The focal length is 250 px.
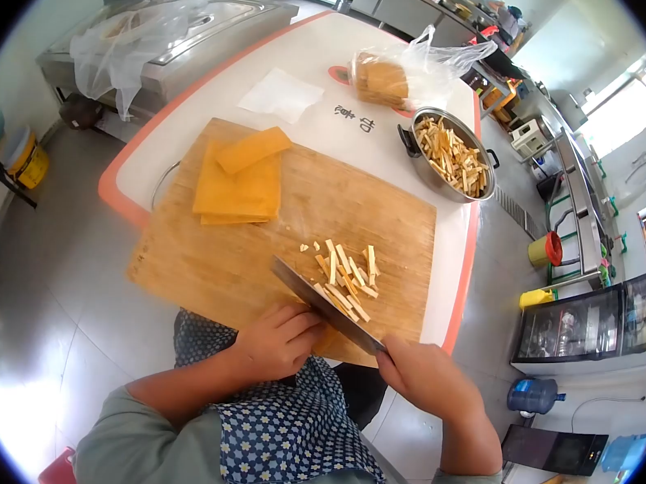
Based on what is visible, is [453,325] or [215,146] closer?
[215,146]

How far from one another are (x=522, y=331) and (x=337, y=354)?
6.199 feet

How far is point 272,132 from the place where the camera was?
16.14 inches

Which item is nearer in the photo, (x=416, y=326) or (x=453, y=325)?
(x=416, y=326)

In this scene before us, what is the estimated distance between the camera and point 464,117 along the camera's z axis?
2.262 ft

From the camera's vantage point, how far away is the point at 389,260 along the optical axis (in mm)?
417

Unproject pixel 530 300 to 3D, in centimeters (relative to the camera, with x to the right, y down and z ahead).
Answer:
(169.1, 47.1, 148.9)

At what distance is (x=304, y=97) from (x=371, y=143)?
18.8 cm

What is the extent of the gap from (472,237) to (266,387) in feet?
1.766

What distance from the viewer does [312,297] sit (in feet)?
1.187

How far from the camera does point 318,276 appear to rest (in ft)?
1.229

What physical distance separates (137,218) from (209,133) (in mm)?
193

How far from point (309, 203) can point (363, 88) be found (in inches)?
14.07

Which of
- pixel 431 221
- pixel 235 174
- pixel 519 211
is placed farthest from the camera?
pixel 519 211

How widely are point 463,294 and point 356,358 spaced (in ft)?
0.955

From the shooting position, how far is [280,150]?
1.348 feet

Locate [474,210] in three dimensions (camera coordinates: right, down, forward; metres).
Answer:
(0.387, -0.082, 0.557)

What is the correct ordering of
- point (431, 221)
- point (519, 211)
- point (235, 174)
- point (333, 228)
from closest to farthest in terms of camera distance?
point (235, 174) → point (333, 228) → point (431, 221) → point (519, 211)

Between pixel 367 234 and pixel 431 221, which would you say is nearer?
pixel 367 234

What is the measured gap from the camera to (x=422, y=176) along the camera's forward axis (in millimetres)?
516

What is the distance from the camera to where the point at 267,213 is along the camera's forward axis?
1.214 ft

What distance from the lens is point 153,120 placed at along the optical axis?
411 mm

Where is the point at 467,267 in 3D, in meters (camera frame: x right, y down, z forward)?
(0.325, 0.056, 0.498)
